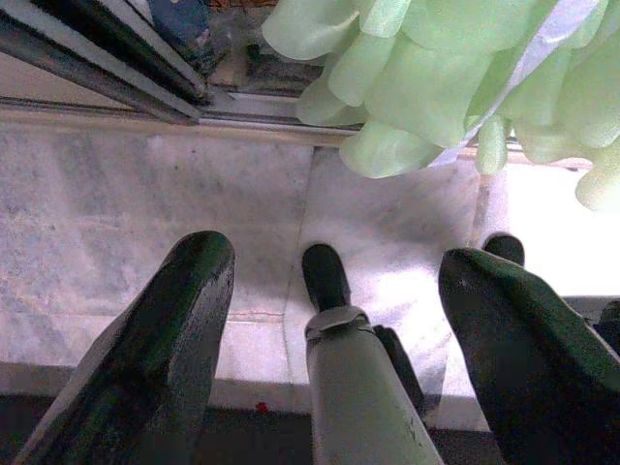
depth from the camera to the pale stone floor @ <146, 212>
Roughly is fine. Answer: 653 millimetres
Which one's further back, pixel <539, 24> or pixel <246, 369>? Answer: pixel <246, 369>
